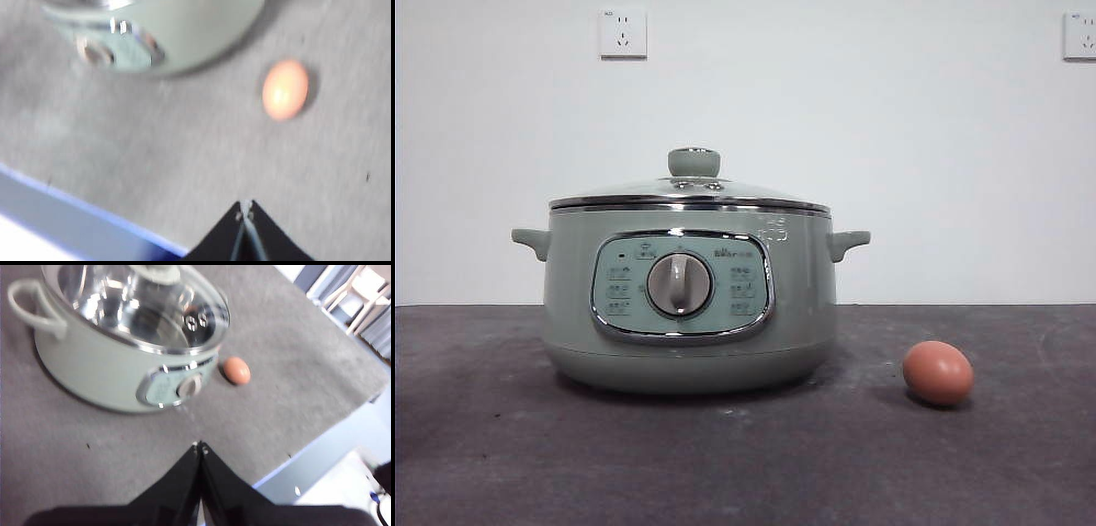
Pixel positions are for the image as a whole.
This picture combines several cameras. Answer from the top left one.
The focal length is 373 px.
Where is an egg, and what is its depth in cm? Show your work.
Pixel: (285, 90)
Endpoints: (285, 60), (285, 119)
Apparent span = 119 - 60 = 59 px
Physical span ≈ 5.8 cm
Depth = focal length × physical span / apparent span = 373 × 5.8 / 59 = 36.7 cm
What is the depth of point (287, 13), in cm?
41.9
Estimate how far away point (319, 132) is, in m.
0.365
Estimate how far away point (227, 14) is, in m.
0.359
